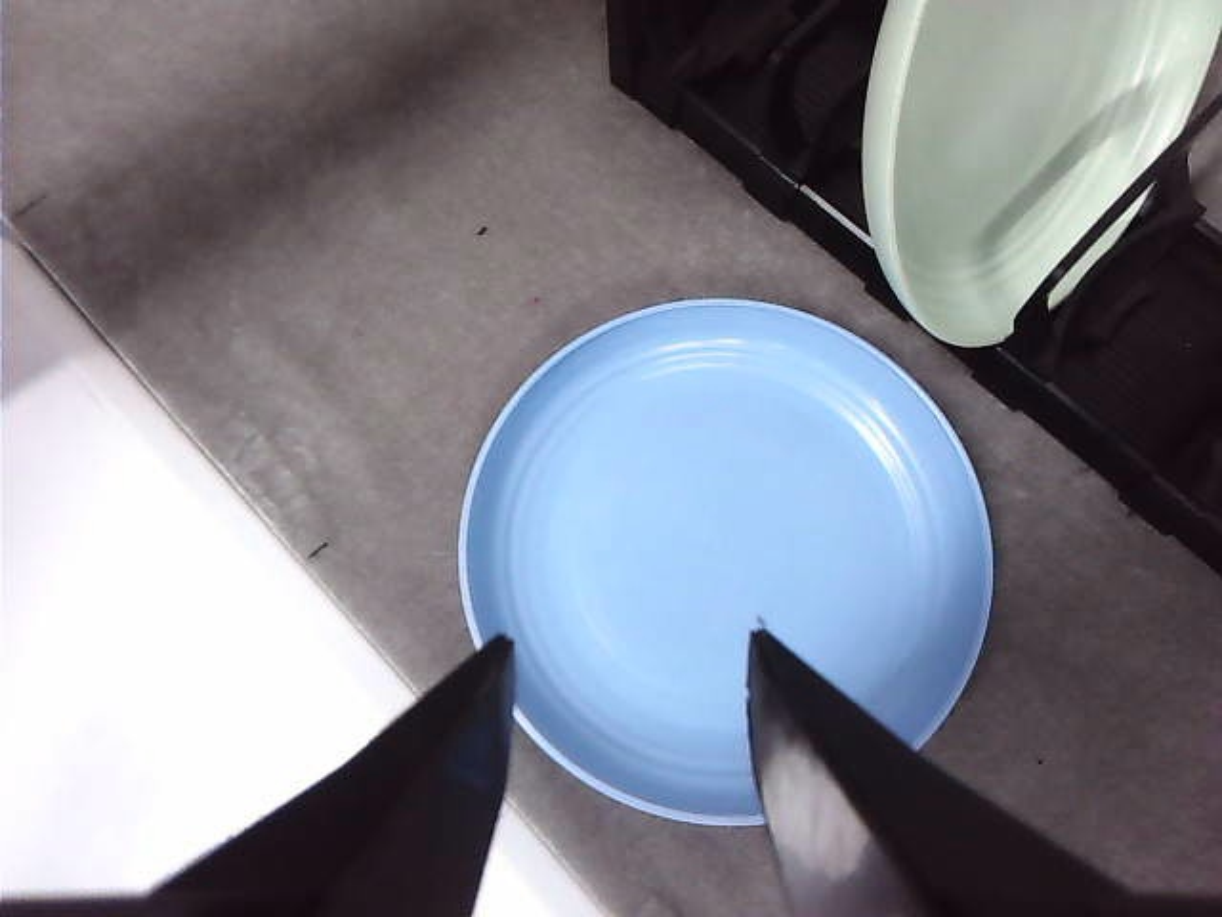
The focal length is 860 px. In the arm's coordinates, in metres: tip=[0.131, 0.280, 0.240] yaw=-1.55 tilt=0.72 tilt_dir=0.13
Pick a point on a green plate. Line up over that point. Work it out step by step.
Green plate: at (1012, 153)
Spot straight below the gripper: (677, 724)
Error right in the image ≈ 0.135 m
Error up in the image ≈ 0.211 m
Image right, in the arm's axes = (cos(yaw), sin(yaw)) = (cos(-1.55), sin(-1.55)) = (0.021, -1.000)
Image up, in the arm's axes = (-sin(yaw), cos(yaw)) = (1.000, 0.021)
Move = error right × image right + error up × image up = 0.135 × (0.021, -1.000) + 0.211 × (1.000, 0.021) = (0.214, -0.131) m
New position = tip + move = (0.131, 0.280) + (0.214, -0.131) = (0.345, 0.149) m
Distance to move = √(0.214² + (-0.131)²) = 0.251 m
Lined up already (within 0.02 m)? 0.251 ≥ 0.02, so no
